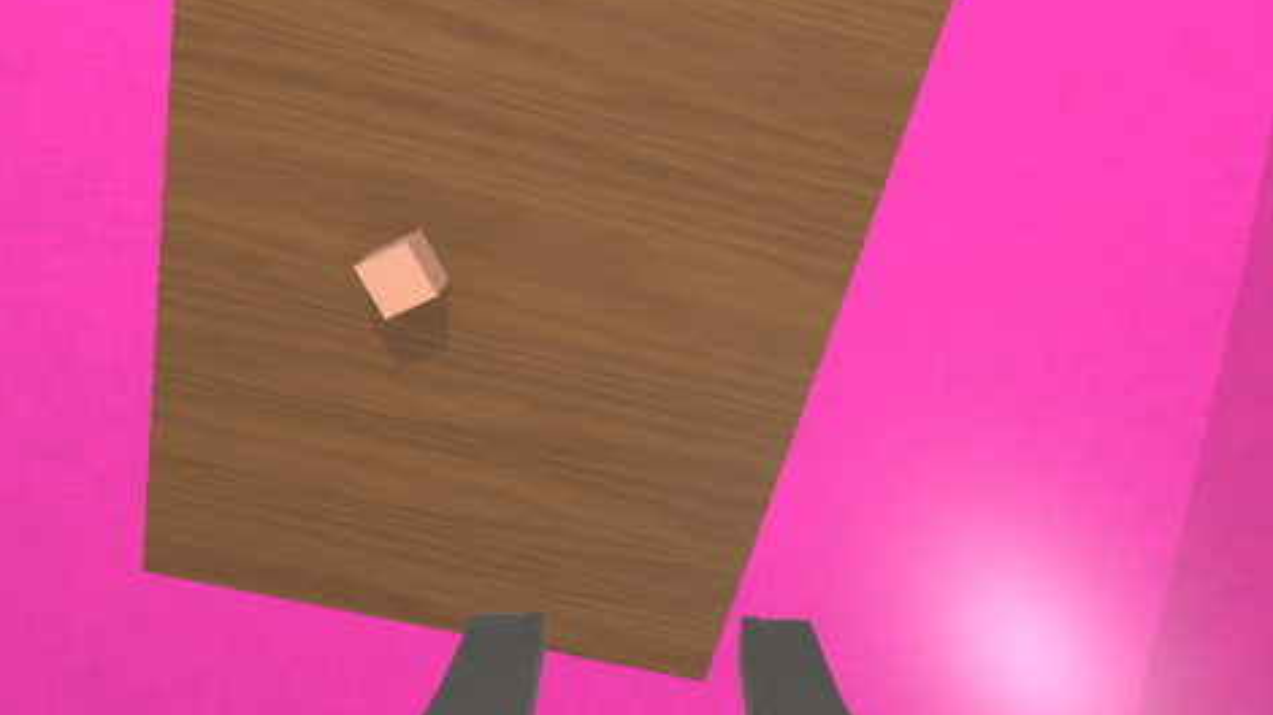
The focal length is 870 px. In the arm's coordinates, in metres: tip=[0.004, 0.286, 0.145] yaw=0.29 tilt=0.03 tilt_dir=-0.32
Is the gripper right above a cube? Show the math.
Cube: at (402, 274)
Where the gripper would land: (638, 229)
Offset right in the image ≈ -0.086 m
Offset up in the image ≈ -0.014 m
Image right, in the arm's axes = (cos(yaw), sin(yaw)) = (cos(0.29), sin(0.29)) = (0.958, 0.286)
Image up, in the arm's axes = (-sin(yaw), cos(yaw)) = (-0.286, 0.958)
Move = offset right × image right + offset up × image up = -0.086 × (0.958, 0.286) + (-0.014) × (-0.286, 0.958) = (-0.078, -0.038) m
Goal = tip + move = (0.004, 0.286) + (-0.078, -0.038) = (-0.074, 0.248) m
Length of the move = √((-0.078)² + (-0.038)²) = 0.087 m
Lined up (within 0.02 m)? 0.087 ≥ 0.02, so no
